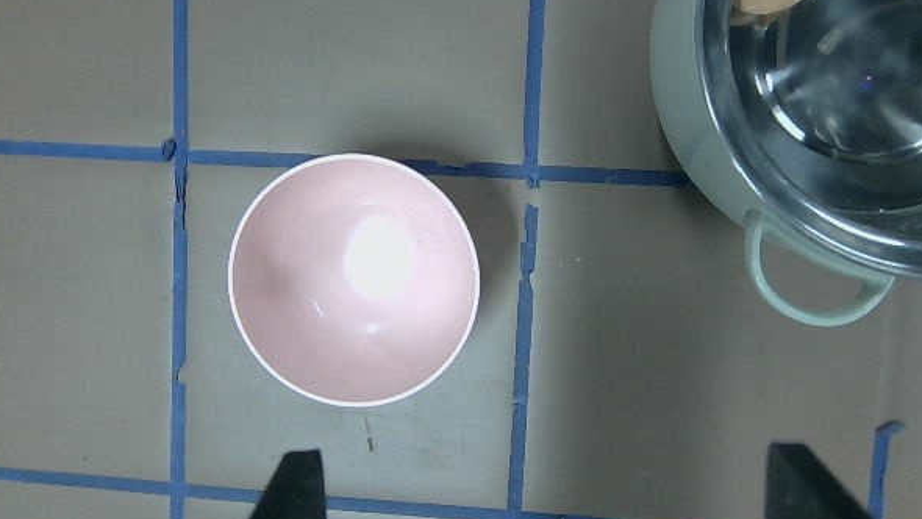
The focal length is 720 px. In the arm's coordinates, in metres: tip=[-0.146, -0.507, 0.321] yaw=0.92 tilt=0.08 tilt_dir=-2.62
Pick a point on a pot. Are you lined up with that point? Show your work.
Pot: pixel (821, 118)
Going straight down, the gripper lands at: (539, 257)
Offset right in the picture ≈ 0.162 m
Offset up in the picture ≈ 0.087 m
Picture right, in the arm's axes = (cos(yaw), sin(yaw)) = (cos(0.92), sin(0.92)) = (0.606, 0.796)
Picture up, in the arm's axes = (-sin(yaw), cos(yaw)) = (-0.796, 0.606)
Move = offset right · picture right + offset up · picture up = 0.162 · (0.606, 0.796) + 0.087 · (-0.796, 0.606) = (0.029, 0.182) m
New position = tip + move = (-0.146, -0.507) + (0.029, 0.182) = (-0.117, -0.325) m
Length of the move = √(0.029² + 0.182²) = 0.184 m
Lined up (within 0.02 m)? 0.184 ≥ 0.02, so no
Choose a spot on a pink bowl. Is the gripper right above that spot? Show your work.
Pink bowl: pixel (357, 271)
Going straight down, the gripper lands at: (539, 257)
Offset right in the picture ≈ -0.121 m
Offset up in the picture ≈ -0.008 m
Picture right, in the arm's axes = (cos(yaw), sin(yaw)) = (cos(0.92), sin(0.92)) = (0.606, 0.796)
Picture up, in the arm's axes = (-sin(yaw), cos(yaw)) = (-0.796, 0.606)
Move = offset right · picture right + offset up · picture up = -0.121 · (0.606, 0.796) + (-0.008) · (-0.796, 0.606) = (-0.067, -0.101) m
New position = tip + move = (-0.146, -0.507) + (-0.067, -0.101) = (-0.213, -0.608) m
Length of the move = √((-0.067)² + (-0.101)²) = 0.121 m
Lined up (within 0.02 m)? 0.121 ≥ 0.02, so no
